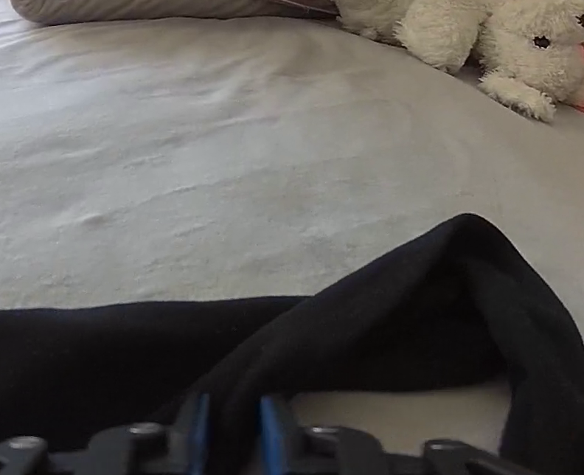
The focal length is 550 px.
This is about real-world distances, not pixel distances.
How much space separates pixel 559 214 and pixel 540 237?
0.040 meters

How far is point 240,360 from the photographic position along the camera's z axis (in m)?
0.169

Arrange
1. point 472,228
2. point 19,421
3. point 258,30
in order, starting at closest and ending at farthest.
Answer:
point 19,421, point 472,228, point 258,30

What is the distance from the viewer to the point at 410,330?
0.663 ft

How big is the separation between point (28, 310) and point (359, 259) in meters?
0.145

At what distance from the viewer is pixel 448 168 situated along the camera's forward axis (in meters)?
0.339

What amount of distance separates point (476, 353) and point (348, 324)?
0.057 metres

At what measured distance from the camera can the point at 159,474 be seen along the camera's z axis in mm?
90

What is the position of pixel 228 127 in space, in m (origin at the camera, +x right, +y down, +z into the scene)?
(-0.038, -0.068, 0.336)

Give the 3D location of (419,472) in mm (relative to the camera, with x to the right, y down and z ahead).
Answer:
(24, 42, 93)

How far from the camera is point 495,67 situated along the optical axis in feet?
1.592

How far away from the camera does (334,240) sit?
0.261 meters

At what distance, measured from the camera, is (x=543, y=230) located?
303mm

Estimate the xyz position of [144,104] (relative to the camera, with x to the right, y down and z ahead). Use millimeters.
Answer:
(-97, -90, 351)

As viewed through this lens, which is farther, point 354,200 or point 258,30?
point 258,30

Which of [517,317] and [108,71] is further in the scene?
[108,71]

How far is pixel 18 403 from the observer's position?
5.74 inches

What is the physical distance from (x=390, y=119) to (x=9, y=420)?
316mm

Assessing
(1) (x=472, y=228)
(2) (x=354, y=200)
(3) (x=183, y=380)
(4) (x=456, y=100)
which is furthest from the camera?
(4) (x=456, y=100)

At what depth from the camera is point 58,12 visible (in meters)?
0.497

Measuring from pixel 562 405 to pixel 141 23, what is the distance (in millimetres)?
514

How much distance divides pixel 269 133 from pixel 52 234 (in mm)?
154

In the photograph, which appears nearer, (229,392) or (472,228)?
(229,392)
